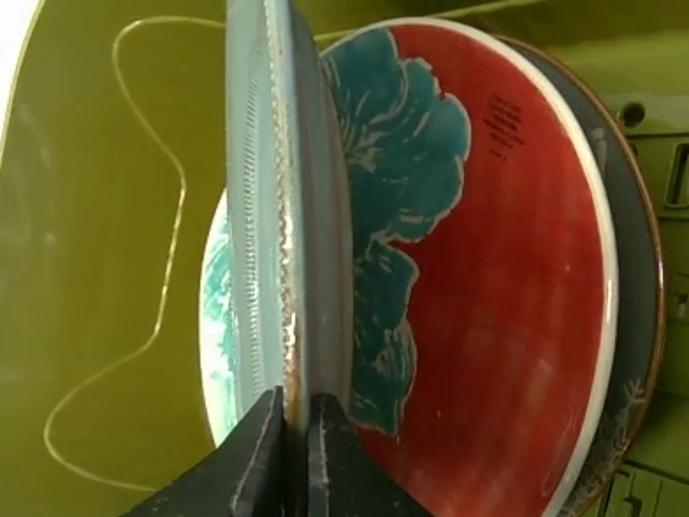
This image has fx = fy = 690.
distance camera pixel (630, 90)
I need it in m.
0.28
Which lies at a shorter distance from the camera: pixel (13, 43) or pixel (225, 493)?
pixel (225, 493)
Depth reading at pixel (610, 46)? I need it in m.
0.29
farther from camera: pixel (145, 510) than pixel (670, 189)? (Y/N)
N
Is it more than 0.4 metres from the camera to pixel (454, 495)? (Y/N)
N
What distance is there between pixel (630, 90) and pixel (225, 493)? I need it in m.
0.25
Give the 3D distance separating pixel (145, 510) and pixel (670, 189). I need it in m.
0.24
